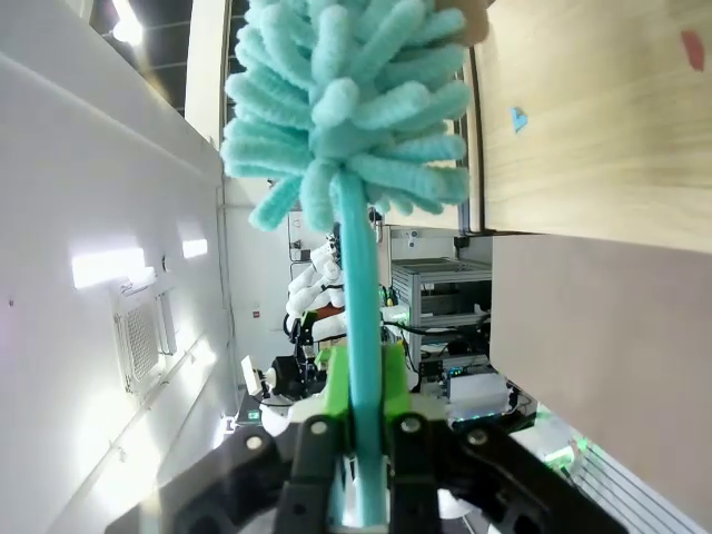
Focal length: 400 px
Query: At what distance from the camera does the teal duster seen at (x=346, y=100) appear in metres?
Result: 0.10 m or so.
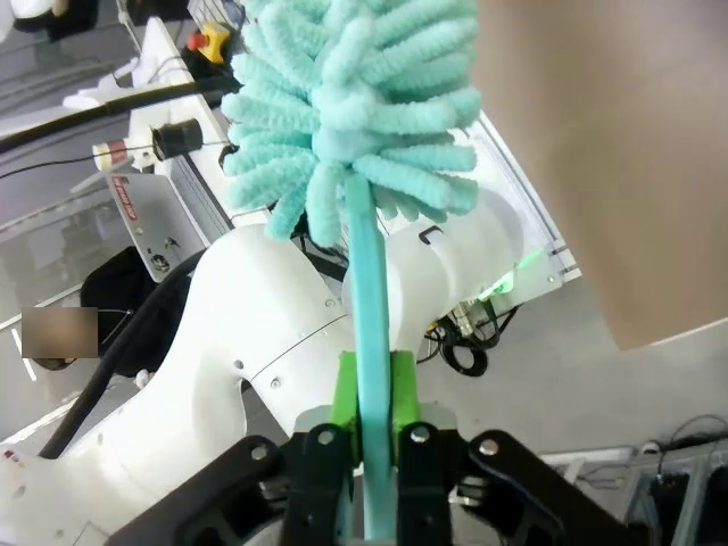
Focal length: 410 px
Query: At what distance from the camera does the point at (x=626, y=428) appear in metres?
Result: 1.25 m or so.
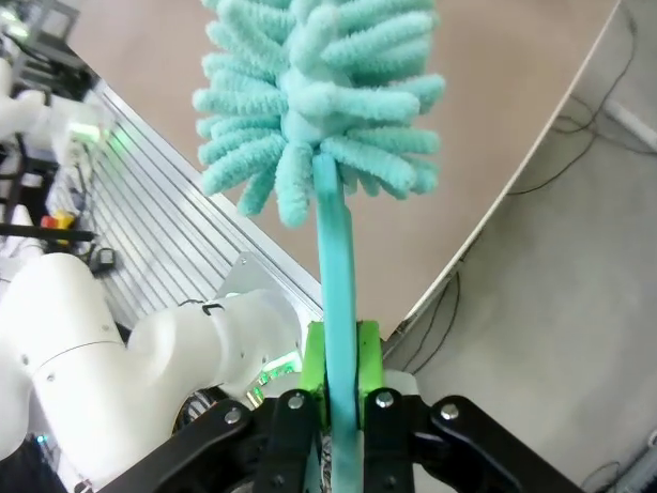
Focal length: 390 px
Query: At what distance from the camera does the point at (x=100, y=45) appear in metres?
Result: 0.73 m or so.
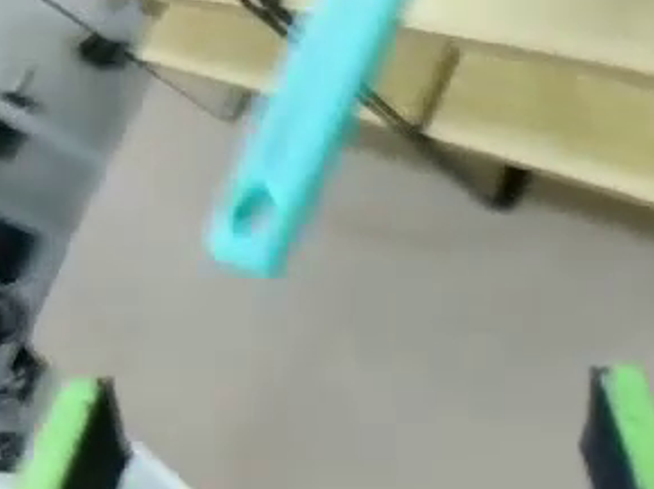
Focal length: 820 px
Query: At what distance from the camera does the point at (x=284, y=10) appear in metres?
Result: 0.47 m or so.
